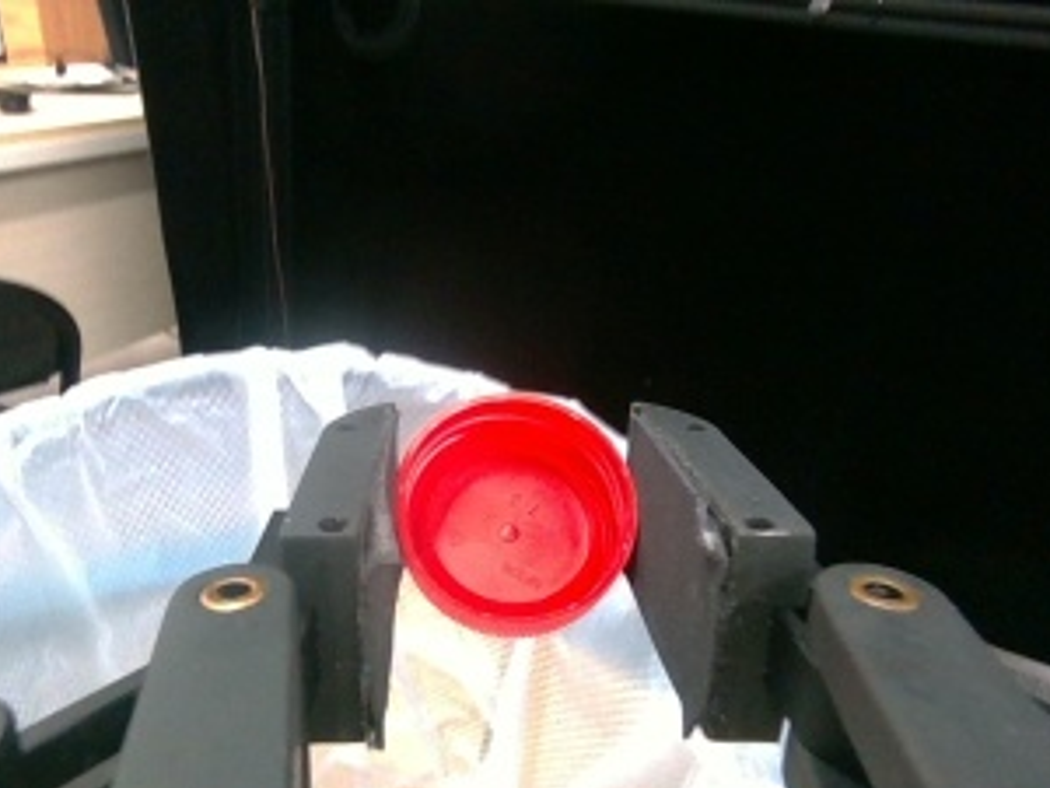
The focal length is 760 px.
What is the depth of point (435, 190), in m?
1.385
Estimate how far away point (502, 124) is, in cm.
126.5
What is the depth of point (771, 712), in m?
0.079
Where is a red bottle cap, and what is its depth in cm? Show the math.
Location: (516, 516)
Edges: (478, 399), (555, 628)
Apparent size = √((555 − 478)² + (628 − 399)²) = 242 px
Real size ≈ 3.1 cm
Depth = focal length × real size ÷ apparent size = 760 × 3.1 ÷ 242 = 9.7 cm
